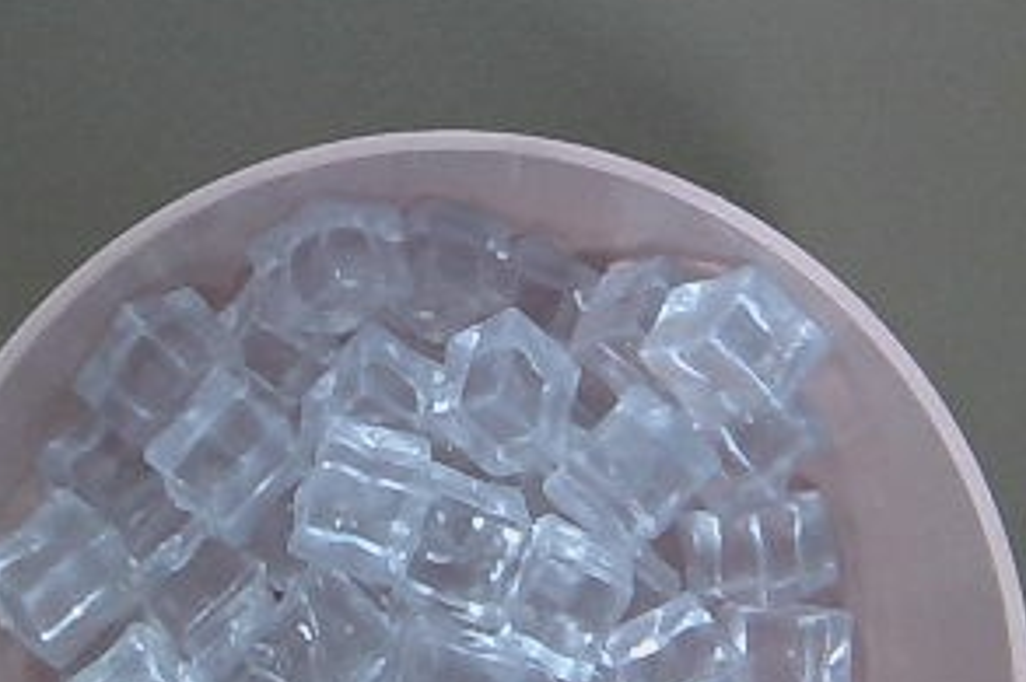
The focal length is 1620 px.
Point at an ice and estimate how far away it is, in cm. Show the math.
Location: (57, 575)
Opposite edges: (2, 625), (113, 529)
Apparent span = √((113 - 2)² + (625 - 529)²) = 147 px
True span ≈ 2.7 cm
Depth = focal length · true span / apparent span = 1620 · 2.7 / 147 = 29.8 cm
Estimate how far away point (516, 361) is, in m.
0.319
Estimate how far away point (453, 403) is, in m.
0.320
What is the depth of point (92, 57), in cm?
38.0
